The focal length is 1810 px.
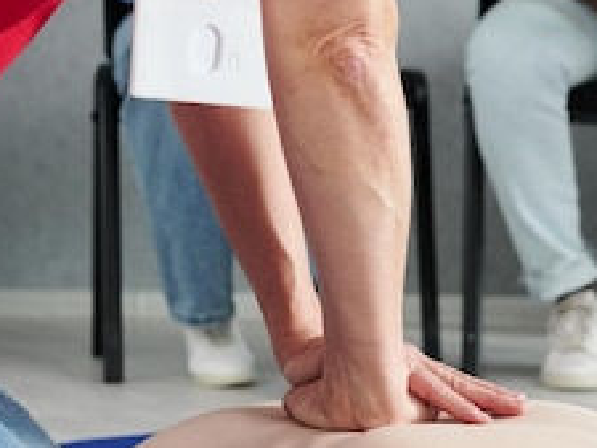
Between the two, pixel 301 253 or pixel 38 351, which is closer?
pixel 301 253

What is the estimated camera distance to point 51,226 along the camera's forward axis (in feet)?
13.9

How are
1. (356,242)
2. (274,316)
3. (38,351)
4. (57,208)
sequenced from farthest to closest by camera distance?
(57,208) → (38,351) → (274,316) → (356,242)

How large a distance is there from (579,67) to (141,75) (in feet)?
5.98

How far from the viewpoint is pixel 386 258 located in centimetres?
104

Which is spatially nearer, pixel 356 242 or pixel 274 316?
pixel 356 242

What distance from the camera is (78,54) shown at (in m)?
4.16

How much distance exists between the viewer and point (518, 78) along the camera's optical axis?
9.52ft

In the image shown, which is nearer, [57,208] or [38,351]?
[38,351]

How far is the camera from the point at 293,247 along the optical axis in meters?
1.29

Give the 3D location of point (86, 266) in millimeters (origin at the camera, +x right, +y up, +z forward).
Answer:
(-489, -99, 4228)

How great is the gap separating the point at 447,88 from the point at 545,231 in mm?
1116

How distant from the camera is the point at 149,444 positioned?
4.09 feet

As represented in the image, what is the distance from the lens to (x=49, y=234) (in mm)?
4241

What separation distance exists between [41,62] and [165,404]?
66.4 inches

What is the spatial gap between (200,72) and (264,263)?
6.1 inches

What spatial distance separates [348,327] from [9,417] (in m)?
0.27

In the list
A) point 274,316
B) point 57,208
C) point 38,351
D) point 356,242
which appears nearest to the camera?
point 356,242

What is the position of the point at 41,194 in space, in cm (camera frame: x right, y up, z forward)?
(-59, 7, 423)

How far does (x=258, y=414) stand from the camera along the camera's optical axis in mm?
1232

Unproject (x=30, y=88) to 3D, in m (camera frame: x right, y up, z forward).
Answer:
(-0.61, 0.31, 4.20)

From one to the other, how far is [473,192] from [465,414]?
6.08 feet

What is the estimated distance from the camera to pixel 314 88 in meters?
1.02
